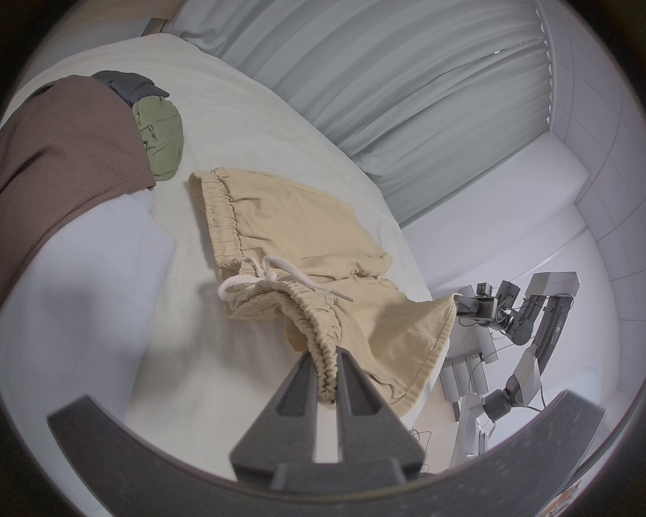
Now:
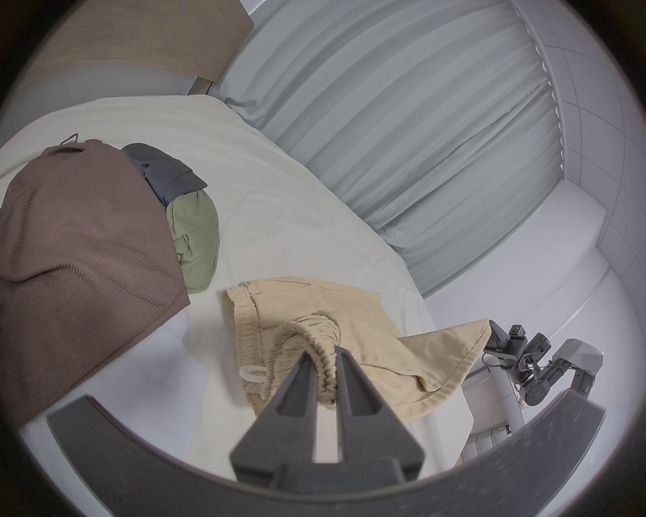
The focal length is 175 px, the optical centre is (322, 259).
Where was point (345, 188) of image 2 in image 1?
[315, 113]
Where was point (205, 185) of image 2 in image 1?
[167, 94]
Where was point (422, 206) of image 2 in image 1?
[398, 132]
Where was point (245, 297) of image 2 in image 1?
[213, 177]
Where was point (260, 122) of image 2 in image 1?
[220, 50]
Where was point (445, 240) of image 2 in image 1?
[422, 170]
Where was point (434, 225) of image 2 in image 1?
[410, 153]
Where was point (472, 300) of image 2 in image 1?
[447, 232]
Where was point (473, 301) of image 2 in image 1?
[447, 233]
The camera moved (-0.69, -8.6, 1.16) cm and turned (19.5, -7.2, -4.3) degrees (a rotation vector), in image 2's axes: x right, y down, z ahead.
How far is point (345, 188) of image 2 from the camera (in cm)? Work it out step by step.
Same point in image 1: (315, 113)
Lens distortion: too large to triangulate
Depth ~ 114.7 cm
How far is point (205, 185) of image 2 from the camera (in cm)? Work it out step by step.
Same point in image 1: (167, 94)
Lens distortion: too large to triangulate
Depth ~ 24.4 cm
